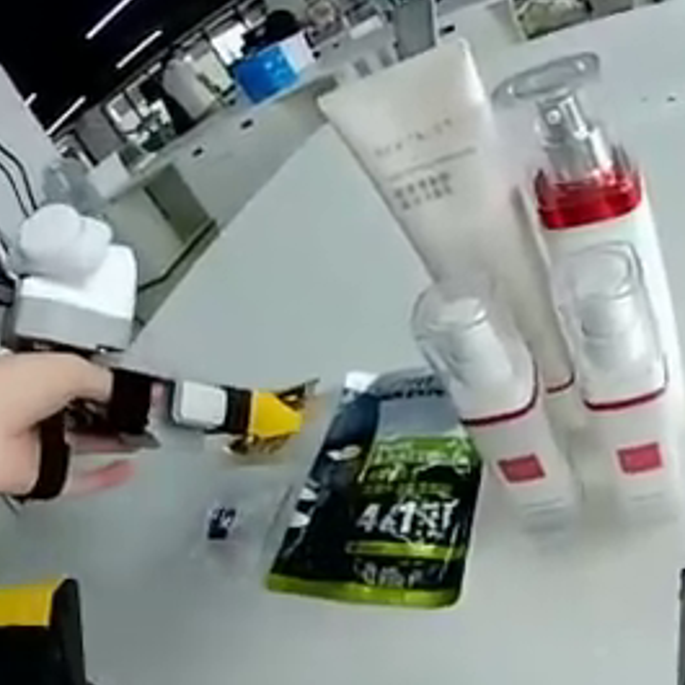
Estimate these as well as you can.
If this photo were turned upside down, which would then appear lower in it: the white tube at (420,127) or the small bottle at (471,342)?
The white tube

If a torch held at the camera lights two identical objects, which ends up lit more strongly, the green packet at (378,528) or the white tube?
The white tube

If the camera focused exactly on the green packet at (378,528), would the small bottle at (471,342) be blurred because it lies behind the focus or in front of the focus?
In front of the focus

